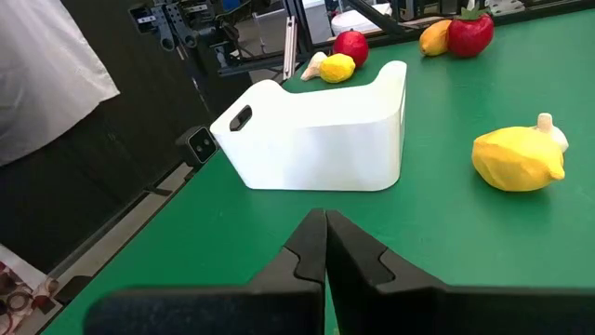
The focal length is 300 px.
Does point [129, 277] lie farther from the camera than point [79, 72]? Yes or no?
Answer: no
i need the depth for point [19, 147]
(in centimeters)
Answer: 153.6cm
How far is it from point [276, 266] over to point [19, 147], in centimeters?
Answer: 205.5cm
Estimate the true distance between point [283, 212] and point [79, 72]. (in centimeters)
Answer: 202.3cm
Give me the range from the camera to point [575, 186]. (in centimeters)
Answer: 23.2cm
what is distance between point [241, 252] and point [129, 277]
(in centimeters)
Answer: 11.5cm
